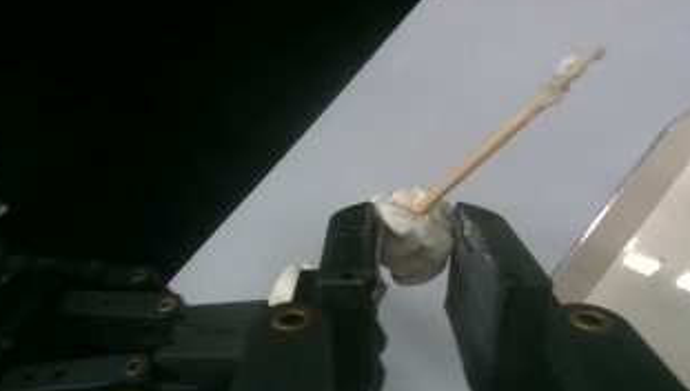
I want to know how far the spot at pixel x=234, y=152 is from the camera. 0.76 m
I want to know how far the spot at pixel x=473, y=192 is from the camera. 0.27 m
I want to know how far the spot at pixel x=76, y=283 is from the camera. 0.16 m
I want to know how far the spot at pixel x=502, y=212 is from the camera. 0.25 m
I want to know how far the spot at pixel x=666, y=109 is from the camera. 0.23 m
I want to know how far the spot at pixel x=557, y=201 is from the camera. 0.23 m
